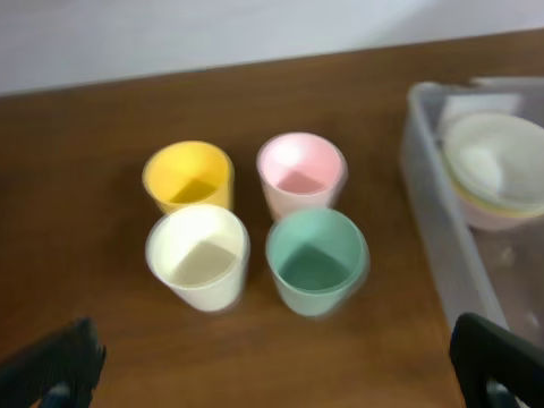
> With the camera turned upside down around its lens axis, which side of the teal cup at 317,254 would the white cup at 196,245 be on, left or right?
right
> Does nudging the pink cup at 299,162 on its left side, as the camera sees it, move it closer or farther, relative to the white cup at 196,245?
farther
> If this image were projected onto a thin screen and watched from behind the screen, would the pink cup at 299,162 appear to the left or right of the yellow cup at 189,169?
left
> If this photo were mirrored left-to-right, would the yellow cup at 189,169 then appear to the right of the teal cup at 317,254?
yes
